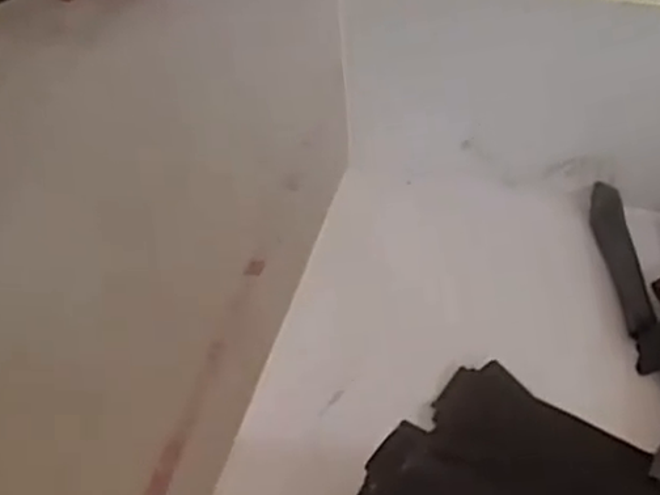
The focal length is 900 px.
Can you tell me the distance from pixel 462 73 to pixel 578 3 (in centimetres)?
13.4

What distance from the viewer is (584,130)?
3.074ft

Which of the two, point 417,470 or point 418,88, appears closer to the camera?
point 417,470

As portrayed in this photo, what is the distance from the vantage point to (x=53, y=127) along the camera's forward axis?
265.7 centimetres

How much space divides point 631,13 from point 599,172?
0.16m

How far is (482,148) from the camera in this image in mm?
951

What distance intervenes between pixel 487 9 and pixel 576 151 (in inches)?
6.93

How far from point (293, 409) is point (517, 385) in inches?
7.89

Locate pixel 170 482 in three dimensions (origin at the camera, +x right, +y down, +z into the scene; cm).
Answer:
(-26.9, 40.1, 154.7)

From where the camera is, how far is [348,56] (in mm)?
914

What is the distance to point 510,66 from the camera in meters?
0.93

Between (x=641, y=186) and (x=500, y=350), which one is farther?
(x=641, y=186)

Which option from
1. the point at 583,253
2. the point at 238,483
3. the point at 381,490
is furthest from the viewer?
the point at 583,253

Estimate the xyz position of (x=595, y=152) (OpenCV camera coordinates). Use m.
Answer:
(0.281, -0.100, 0.939)

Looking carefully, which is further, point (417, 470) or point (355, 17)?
point (355, 17)

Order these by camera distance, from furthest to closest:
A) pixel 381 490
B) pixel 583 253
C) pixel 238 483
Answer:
pixel 583 253, pixel 238 483, pixel 381 490

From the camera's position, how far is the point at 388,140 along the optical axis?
944 millimetres

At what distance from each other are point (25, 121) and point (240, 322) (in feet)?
3.81

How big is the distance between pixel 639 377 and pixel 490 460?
0.22 meters

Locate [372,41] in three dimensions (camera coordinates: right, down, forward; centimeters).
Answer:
(4.4, -20.8, 90.8)

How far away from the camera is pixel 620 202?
91.9cm

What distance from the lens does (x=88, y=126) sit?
8.899 ft

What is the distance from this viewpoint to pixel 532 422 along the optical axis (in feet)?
2.48
